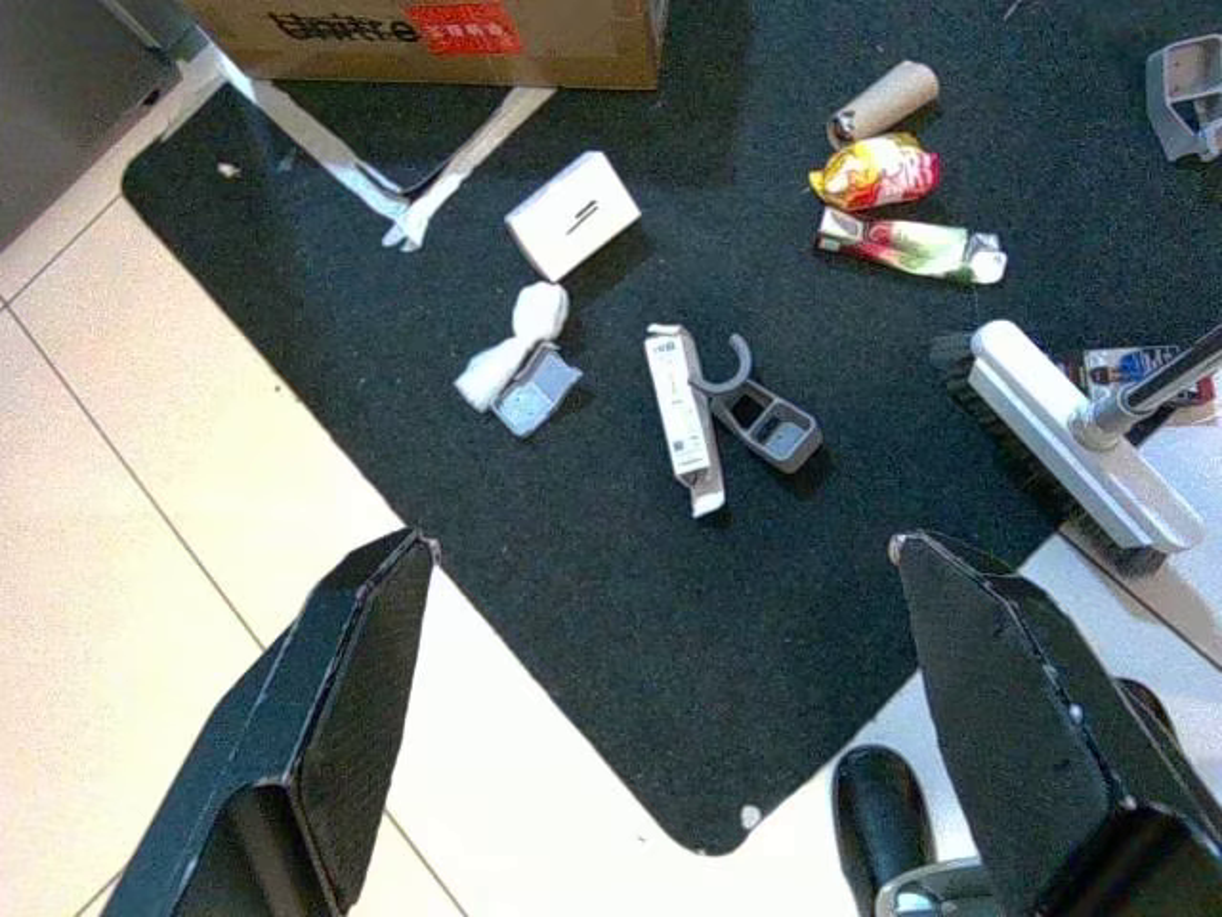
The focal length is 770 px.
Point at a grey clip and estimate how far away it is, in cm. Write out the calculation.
Location: (778, 430)
Endpoints: (731, 431), (774, 393)
Size in the image = sqrt((774 - 731)**2 + (431 - 393)**2) = 57 px
Actual size ~ 4.9 cm
Distance = focal length * actual size / size in the image = 770 * 4.9 / 57 = 66.2 cm
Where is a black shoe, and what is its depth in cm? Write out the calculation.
Location: (884, 839)
Endpoints: (836, 837), (926, 819)
Size in the image = sqrt((926 - 836)**2 + (837 - 819)**2) = 92 px
Actual size ~ 7.0 cm
Distance = focal length * actual size / size in the image = 770 * 7.0 / 92 = 58.6 cm
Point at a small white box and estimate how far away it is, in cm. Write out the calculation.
Location: (583, 209)
Endpoints: (524, 254), (618, 180)
Size in the image = sqrt((618 - 524)**2 + (254 - 180)**2) = 120 px
Actual size ~ 10.6 cm
Distance = focal length * actual size / size in the image = 770 * 10.6 / 120 = 68.0 cm
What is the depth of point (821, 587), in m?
0.645
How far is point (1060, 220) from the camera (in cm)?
65.9
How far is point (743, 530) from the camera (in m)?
0.663
